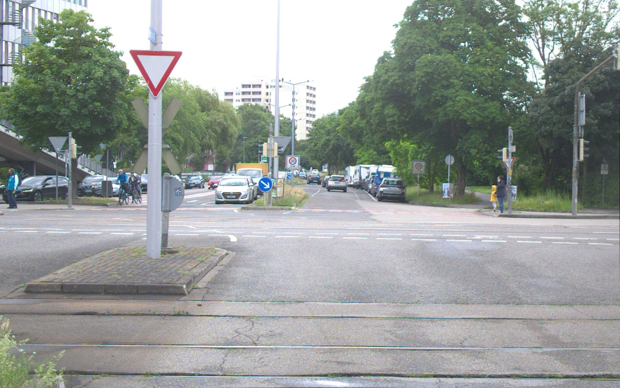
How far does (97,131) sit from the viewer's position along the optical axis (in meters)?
51.6

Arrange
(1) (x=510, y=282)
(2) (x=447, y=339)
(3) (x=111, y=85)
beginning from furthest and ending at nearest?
(3) (x=111, y=85), (1) (x=510, y=282), (2) (x=447, y=339)

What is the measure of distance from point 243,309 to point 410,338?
2673 mm

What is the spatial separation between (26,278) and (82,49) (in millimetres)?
39680

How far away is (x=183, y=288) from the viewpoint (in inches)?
538

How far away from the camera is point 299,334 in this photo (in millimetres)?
10620

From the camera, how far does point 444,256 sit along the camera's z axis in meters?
18.4

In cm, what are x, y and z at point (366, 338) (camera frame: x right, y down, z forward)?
(55, 139, 1048)

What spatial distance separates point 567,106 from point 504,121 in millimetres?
4886

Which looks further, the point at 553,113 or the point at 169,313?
the point at 553,113

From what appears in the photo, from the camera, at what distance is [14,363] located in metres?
7.23

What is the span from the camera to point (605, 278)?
15.9 metres

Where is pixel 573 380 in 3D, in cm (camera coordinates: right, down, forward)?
(203, 144, 846)

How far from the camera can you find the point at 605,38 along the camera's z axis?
66042 mm

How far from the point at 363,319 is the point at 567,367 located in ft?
10.4

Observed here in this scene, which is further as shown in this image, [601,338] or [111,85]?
[111,85]

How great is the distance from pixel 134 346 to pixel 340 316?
2896mm

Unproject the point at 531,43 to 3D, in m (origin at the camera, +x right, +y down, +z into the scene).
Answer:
(13.21, -8.56, 65.33)

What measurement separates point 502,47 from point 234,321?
5627 cm

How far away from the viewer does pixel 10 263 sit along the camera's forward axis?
55.1 ft

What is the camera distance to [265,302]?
13.3 m

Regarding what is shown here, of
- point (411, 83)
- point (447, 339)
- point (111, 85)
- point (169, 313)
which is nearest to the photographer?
point (447, 339)

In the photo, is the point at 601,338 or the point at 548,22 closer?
the point at 601,338
